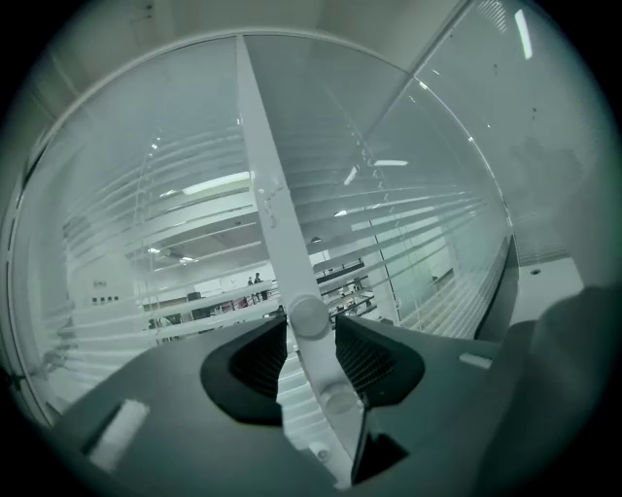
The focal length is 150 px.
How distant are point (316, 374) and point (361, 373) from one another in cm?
7.5

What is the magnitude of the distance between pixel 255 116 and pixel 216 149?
0.244ft

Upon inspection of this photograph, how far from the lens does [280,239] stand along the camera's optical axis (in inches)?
5.27

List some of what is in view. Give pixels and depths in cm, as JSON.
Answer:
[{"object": "small round knob", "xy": [308, 315], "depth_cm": 12.2}]

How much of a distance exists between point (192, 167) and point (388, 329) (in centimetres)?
24.6

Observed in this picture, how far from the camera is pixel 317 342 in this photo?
4.77 inches

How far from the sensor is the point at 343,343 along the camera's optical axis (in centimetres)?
8.5

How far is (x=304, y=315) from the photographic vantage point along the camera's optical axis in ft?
0.398

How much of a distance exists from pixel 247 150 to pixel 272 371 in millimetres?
210

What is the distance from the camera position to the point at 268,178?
0.474 ft

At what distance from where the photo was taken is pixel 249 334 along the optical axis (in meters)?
0.065

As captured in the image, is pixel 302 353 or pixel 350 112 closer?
pixel 302 353

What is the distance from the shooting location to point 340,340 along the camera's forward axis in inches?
3.51

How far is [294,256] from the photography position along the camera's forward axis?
0.440ft

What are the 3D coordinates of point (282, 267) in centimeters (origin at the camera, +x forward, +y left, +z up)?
(12.9, 2.5, -2.0)

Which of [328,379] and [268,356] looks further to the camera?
[328,379]

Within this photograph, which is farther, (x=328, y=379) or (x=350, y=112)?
(x=350, y=112)

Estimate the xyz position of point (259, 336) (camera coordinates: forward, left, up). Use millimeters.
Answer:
(66, 26, -47)
